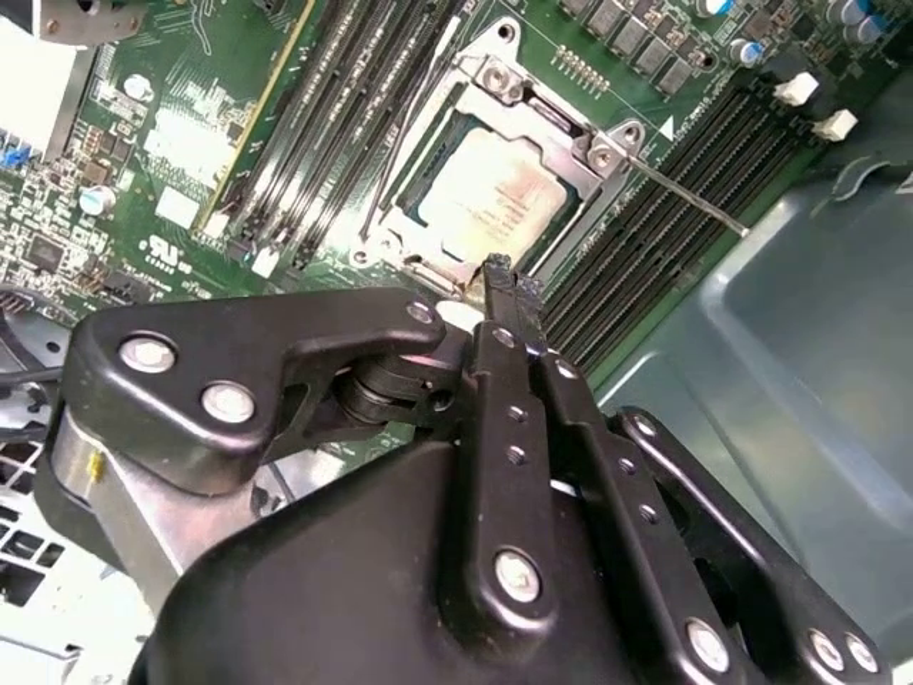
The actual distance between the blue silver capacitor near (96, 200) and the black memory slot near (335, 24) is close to 106mm.
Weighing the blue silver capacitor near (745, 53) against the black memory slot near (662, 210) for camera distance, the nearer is the blue silver capacitor.
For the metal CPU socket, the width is 43mm.
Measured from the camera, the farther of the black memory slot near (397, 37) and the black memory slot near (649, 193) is the black memory slot near (649, 193).
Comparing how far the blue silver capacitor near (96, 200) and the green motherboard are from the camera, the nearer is the green motherboard.
